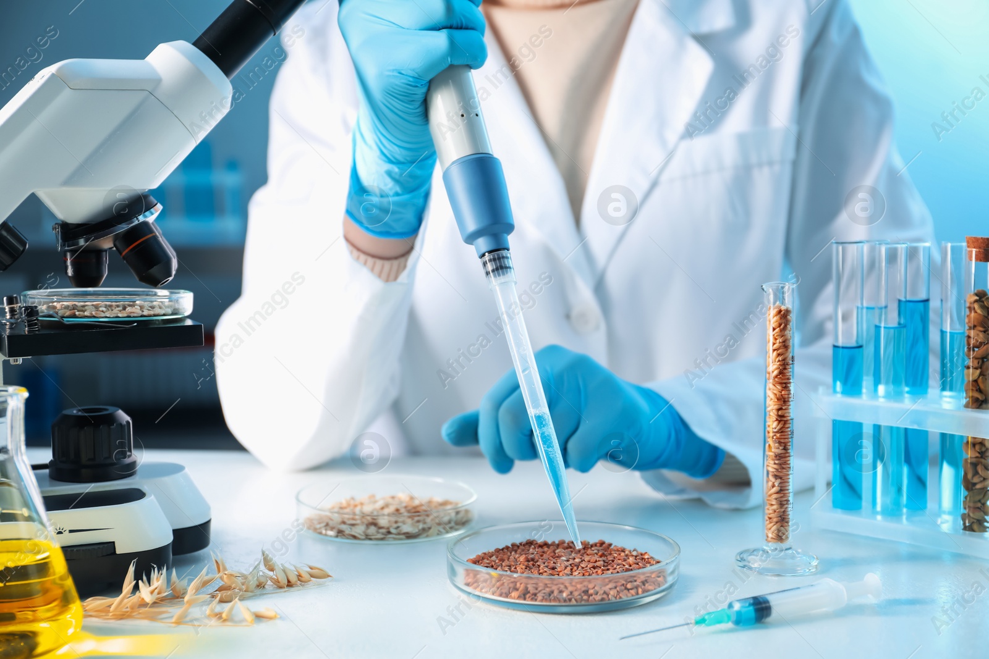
Roughly how far is the syringe needle seen at (655, 630) from the test tube with blue liquid seen at (952, 377) in the actual scene? A rough figure will do. Tell me briefly.
It's about 0.22 m.
What's the z-distance of the syringe needle from the camera? A rough figure will do. Tell me briefly.
It's 0.49 m away.
Of the glass petri dish seen at (564, 586) and the test tube with blue liquid seen at (952, 377), which has the smaller depth? Tell me briefly.
The glass petri dish.
How much does the test tube with blue liquid seen at (952, 377) measure along its longest side? A rough figure will do. Tell me briefly.
Probably 0.14 m.
how long is the thing, the glass petri dish seen at (564, 586)
A rough figure will do. Tell me briefly.
That's around 0.10 m.
So how long's the graduated cylinder with grains? A rough figure will do. Tell me briefly.
Roughly 0.14 m.
Let me know the depth of the graduated cylinder with grains. A rough figure will do. Tell me briefly.
It's 0.57 m away.
i need the depth for the blue latex glove seen at (585, 421)
A rough figure will do. Tell me briefly.
0.65 m or so.
